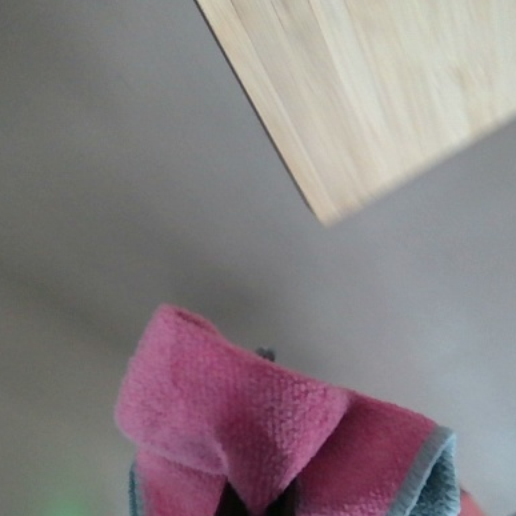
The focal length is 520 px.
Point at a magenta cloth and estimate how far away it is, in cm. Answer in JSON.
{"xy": [211, 412], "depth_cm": 15.3}
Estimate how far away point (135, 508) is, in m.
0.174
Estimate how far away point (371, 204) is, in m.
0.484
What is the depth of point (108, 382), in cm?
54.3
